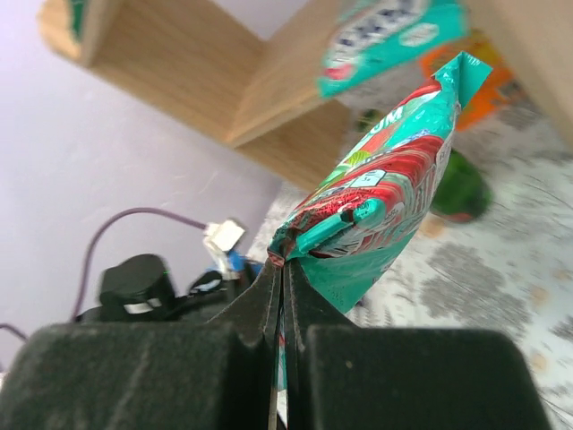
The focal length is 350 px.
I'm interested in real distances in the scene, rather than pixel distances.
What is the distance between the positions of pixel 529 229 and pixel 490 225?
0.130ft

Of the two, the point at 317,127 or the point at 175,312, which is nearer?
the point at 175,312

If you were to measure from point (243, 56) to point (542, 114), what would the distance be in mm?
419

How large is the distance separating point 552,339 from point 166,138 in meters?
0.673

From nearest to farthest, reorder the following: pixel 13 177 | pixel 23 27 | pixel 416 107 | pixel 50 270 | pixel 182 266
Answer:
1. pixel 416 107
2. pixel 23 27
3. pixel 13 177
4. pixel 50 270
5. pixel 182 266

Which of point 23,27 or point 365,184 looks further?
point 23,27

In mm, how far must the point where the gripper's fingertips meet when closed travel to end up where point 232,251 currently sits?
281

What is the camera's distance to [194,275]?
800 millimetres

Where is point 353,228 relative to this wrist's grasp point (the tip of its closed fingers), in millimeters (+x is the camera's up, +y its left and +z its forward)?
(16, -23, -34)

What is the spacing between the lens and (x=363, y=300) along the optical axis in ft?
1.593

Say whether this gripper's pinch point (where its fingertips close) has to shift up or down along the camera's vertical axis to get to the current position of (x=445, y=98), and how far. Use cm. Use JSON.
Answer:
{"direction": "up", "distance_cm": 6.9}

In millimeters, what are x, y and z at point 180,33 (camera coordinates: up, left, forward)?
(267, 153, 502)

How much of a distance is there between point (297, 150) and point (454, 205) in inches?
12.01

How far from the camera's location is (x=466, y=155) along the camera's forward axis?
17.45 inches

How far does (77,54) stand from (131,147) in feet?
0.886

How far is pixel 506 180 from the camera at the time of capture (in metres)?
0.390

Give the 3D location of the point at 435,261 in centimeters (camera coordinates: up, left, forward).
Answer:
(-5.1, -17.9, 42.2)

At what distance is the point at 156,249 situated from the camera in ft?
2.457

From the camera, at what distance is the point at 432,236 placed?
1.440 ft

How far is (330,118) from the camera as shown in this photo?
663mm

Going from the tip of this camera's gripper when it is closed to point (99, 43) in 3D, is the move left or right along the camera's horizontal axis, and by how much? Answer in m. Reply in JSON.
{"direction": "left", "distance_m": 0.220}

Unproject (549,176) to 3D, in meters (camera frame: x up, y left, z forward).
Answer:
(0.044, -0.269, 0.356)

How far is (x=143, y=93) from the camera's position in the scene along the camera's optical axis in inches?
18.42

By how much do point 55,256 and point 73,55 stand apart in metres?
0.413

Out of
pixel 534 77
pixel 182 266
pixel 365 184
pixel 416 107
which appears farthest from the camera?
pixel 182 266

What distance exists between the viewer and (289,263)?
0.128 meters
